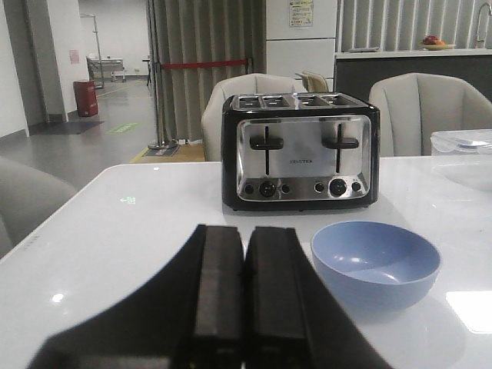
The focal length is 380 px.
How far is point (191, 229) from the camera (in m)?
0.573
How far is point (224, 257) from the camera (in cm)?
9.8
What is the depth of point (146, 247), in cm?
52.6
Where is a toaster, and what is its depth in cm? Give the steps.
Pixel: (301, 151)
Opposite edges: (221, 153), (378, 149)
Apparent size = √((378 - 221)² + (153 - 149)²) = 157 px
Real size ≈ 24.7 cm
Distance = focal length × real size / apparent size = 380 × 24.7 / 157 = 59.8 cm
